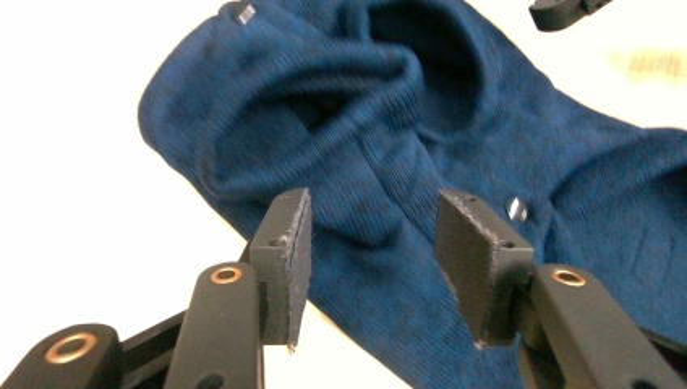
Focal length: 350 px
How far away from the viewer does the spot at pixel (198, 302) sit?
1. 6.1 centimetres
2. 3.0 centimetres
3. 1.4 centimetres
1. 6.1 centimetres

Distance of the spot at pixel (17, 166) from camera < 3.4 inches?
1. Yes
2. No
2. No

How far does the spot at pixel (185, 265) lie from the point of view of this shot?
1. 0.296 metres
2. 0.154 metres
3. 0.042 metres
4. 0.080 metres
2. 0.154 metres

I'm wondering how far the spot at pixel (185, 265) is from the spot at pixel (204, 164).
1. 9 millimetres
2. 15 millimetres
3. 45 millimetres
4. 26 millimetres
3. 45 millimetres

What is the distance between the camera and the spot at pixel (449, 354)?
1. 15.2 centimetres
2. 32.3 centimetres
1. 15.2 centimetres

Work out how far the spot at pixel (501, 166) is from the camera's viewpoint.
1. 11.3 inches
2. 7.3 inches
2. 7.3 inches

